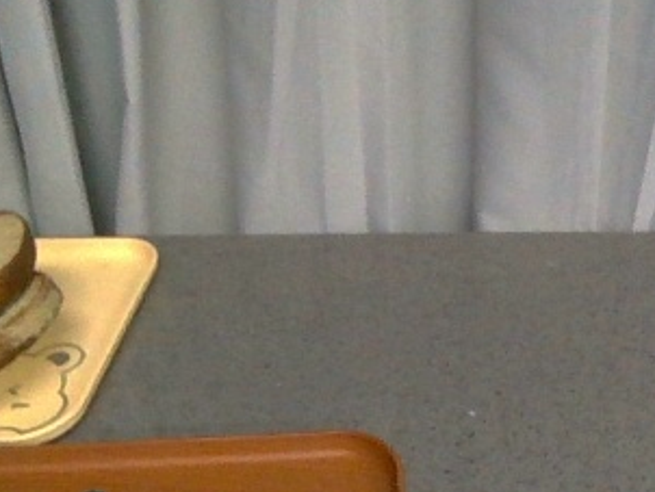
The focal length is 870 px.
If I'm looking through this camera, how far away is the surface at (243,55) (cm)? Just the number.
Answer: 62.2
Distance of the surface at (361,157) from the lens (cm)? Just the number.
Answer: 65.7
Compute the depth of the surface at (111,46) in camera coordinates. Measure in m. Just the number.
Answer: 0.641
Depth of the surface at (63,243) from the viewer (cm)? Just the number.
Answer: 67.9
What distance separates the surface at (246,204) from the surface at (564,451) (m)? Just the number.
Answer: 0.337
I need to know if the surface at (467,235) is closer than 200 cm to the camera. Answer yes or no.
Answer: Yes.
